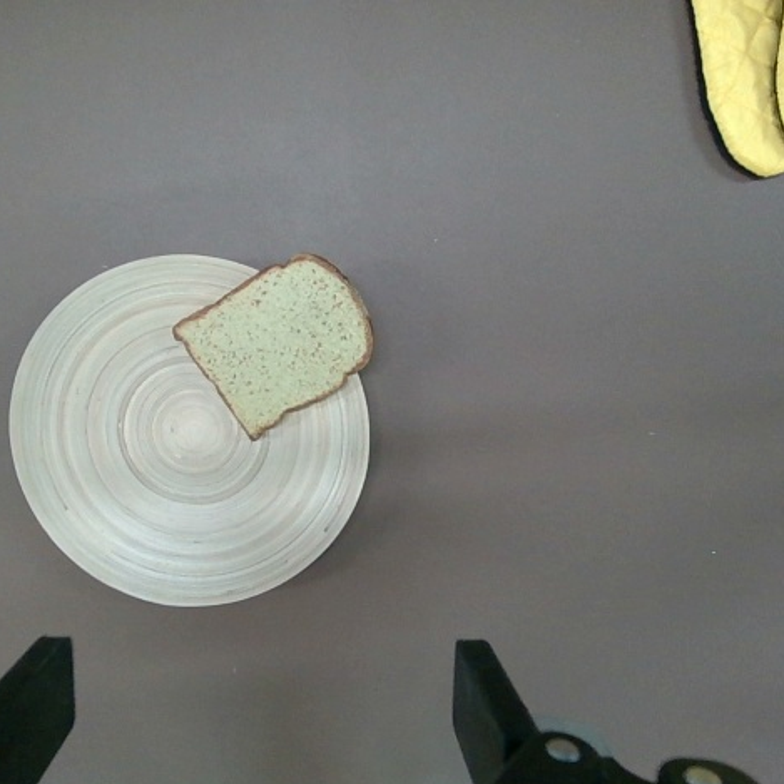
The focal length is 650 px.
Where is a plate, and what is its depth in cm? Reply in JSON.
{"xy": [144, 480], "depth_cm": 57.4}
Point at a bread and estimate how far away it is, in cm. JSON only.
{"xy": [286, 338], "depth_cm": 50.7}
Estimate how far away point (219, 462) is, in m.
0.57
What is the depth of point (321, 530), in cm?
55.3
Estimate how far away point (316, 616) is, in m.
0.60
